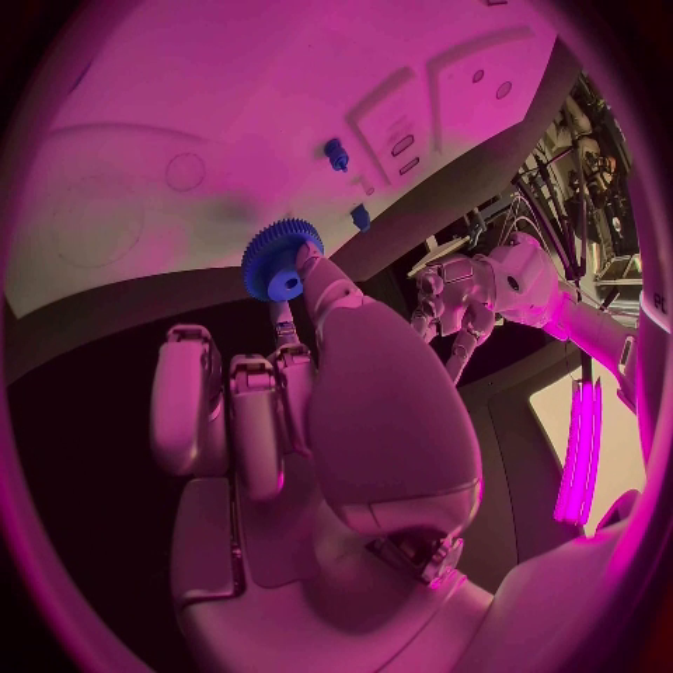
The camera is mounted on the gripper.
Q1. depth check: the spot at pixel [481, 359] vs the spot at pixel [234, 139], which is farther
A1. the spot at pixel [481, 359]

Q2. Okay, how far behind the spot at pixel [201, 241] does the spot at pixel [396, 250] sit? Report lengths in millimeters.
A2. 406 millimetres

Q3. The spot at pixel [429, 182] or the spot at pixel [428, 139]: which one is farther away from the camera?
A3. the spot at pixel [429, 182]

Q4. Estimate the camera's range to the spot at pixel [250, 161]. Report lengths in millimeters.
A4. 96 millimetres

